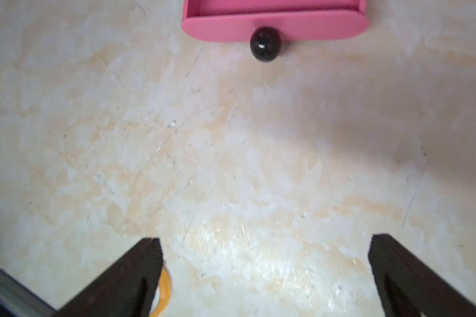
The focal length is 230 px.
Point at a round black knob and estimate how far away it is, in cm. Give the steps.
Pixel: (266, 38)
Endpoints: (250, 44), (281, 44)
Size in pixels = 281 − 250 = 31 px
True size ≈ 3.0 cm
Distance from the camera = focal length × true size ÷ size in pixels = 230 × 3.0 ÷ 31 = 22.3 cm
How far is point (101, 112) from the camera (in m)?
0.30
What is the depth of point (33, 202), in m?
0.31
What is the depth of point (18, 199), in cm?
32.2
